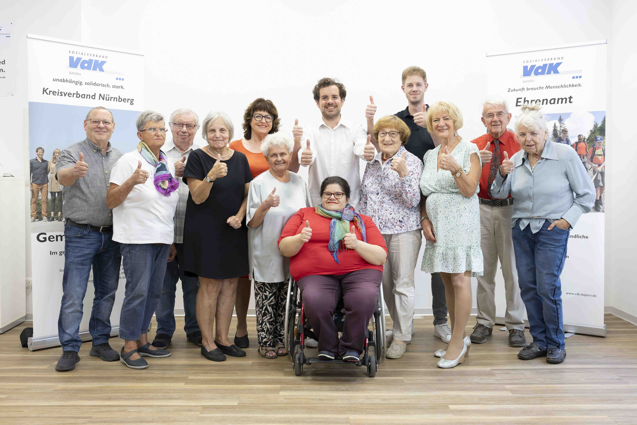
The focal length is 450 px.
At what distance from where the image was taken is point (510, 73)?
3973 millimetres

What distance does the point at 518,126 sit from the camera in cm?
316

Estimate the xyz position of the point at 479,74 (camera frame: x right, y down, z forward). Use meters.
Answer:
(1.62, -1.38, 4.55)

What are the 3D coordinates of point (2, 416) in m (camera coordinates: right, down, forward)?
(-1.63, 1.05, 2.34)

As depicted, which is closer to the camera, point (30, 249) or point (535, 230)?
point (535, 230)

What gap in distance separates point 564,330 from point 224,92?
3839 millimetres

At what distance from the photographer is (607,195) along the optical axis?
180 inches

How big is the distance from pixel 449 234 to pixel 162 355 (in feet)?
7.11

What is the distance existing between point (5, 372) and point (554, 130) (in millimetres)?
4515

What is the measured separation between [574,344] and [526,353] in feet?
2.19

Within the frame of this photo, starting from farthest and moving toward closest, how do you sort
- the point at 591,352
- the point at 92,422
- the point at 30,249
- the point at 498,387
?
the point at 30,249 > the point at 591,352 > the point at 498,387 > the point at 92,422

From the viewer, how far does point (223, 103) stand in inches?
181

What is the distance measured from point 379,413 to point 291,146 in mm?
1743

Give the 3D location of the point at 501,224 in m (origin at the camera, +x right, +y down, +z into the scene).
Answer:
(1.45, 0.10, 3.60)

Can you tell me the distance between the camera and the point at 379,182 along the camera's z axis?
10.4 feet

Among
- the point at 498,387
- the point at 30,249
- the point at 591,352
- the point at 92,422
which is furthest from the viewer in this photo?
the point at 30,249

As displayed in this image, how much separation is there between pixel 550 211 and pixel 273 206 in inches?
73.8

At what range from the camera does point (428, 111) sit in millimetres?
3072

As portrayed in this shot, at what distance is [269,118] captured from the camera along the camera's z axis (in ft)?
11.2

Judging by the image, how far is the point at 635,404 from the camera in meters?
2.45

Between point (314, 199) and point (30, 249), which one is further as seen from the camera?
point (30, 249)

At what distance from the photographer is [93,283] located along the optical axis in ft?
11.6

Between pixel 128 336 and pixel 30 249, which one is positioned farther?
pixel 30 249
